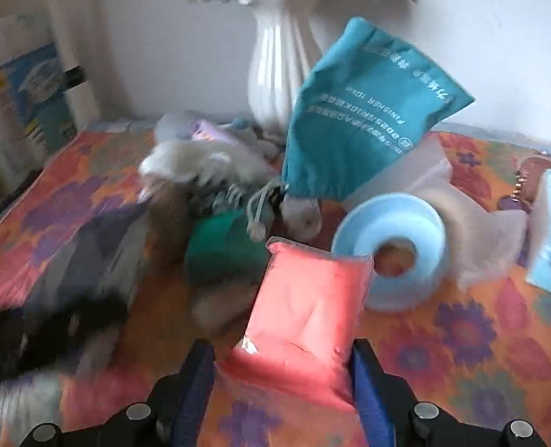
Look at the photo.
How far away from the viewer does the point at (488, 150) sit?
31.7 centimeters.
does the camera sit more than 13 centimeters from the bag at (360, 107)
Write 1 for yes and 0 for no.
1
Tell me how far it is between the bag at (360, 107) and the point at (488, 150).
21.9 centimeters.
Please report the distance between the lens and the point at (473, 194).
25.9 centimeters.
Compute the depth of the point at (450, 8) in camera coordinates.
31.6 centimeters.
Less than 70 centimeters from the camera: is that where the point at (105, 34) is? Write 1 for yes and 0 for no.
1
